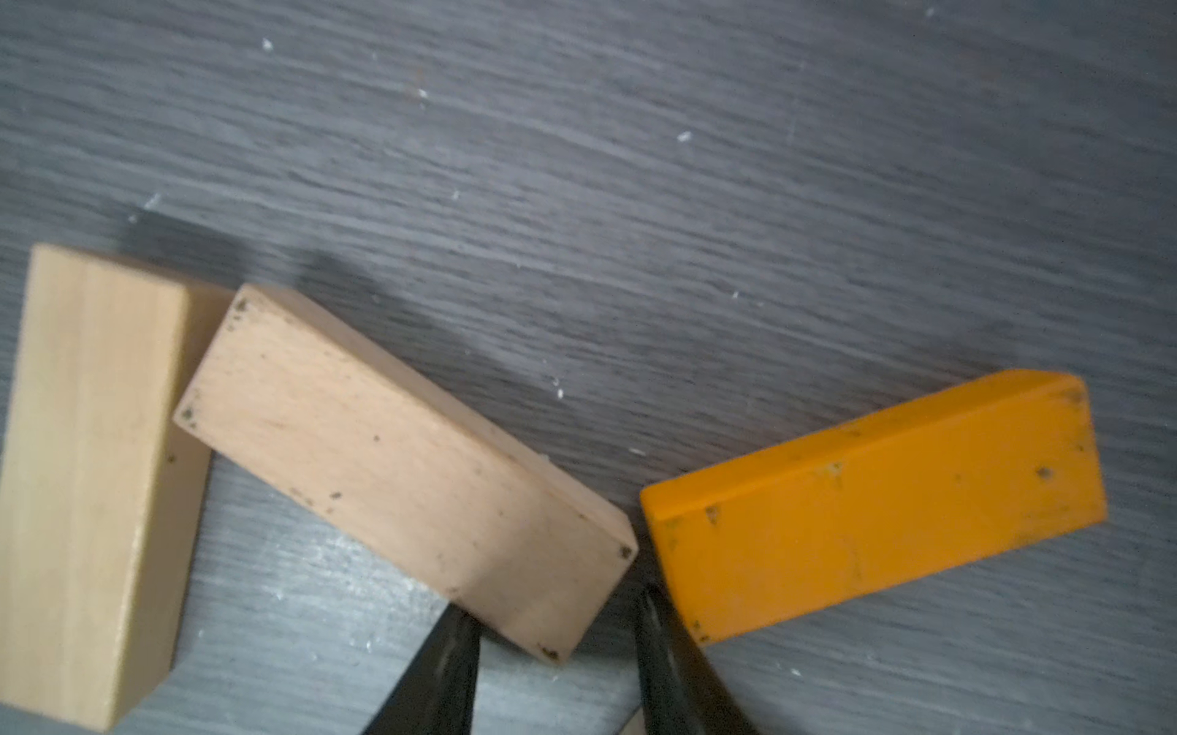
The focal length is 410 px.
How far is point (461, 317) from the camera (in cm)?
9.1
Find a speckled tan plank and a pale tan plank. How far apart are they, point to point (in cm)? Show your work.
Speckled tan plank: pixel (409, 470), depth ≈ 7.8 cm
Pale tan plank: pixel (96, 476), depth ≈ 7.9 cm
Offset in the image plane ≈ 6.1 cm
Depth offset = 7.9 − 7.8 = 0.1 cm
Distance = √(offset in the image plane² + depth offset²) = √(6.1² + 0.1²) = 6.1 cm
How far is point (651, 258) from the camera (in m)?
0.089
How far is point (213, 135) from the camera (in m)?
0.088
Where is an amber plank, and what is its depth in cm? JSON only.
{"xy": [872, 503], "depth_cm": 8.1}
